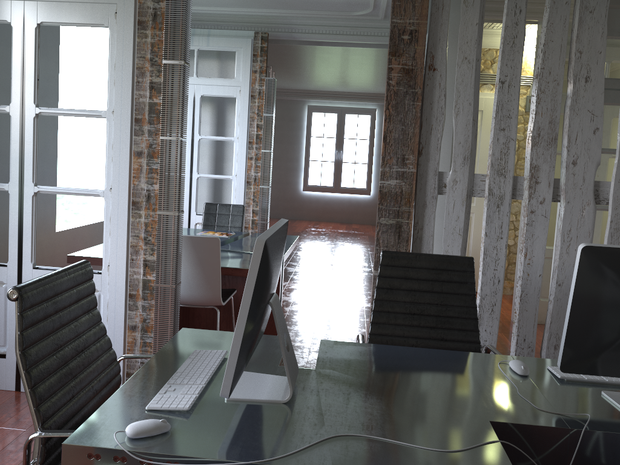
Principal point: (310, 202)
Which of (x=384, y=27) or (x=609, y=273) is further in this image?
(x=384, y=27)

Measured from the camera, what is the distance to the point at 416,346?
7.69 feet

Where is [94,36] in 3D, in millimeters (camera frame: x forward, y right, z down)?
(2889, -1163, -894)

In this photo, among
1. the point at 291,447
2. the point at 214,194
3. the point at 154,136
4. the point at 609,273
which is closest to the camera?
the point at 291,447

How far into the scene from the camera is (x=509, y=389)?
1.69 m

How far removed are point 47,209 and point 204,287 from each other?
1011 mm

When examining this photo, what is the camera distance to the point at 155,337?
2919 millimetres

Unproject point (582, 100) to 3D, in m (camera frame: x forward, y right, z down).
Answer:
(2.62, 1.33, -0.50)

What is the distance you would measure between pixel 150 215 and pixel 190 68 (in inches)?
152

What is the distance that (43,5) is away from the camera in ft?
9.46

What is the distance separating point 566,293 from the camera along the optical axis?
106 inches

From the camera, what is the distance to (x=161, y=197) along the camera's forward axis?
292cm

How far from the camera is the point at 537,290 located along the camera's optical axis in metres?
2.71

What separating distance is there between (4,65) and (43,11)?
37cm

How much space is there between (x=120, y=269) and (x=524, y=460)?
7.30ft

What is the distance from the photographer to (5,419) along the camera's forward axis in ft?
9.02

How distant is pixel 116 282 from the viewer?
9.69ft

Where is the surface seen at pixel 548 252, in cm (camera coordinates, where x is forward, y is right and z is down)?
(500, 222, 46)

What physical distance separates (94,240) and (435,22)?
84.6 inches

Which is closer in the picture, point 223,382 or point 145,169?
point 223,382

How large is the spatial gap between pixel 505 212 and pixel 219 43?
4189 mm

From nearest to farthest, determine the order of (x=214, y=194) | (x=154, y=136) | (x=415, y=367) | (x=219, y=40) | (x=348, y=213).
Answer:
(x=415, y=367) → (x=154, y=136) → (x=219, y=40) → (x=214, y=194) → (x=348, y=213)

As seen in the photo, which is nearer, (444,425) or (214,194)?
(444,425)
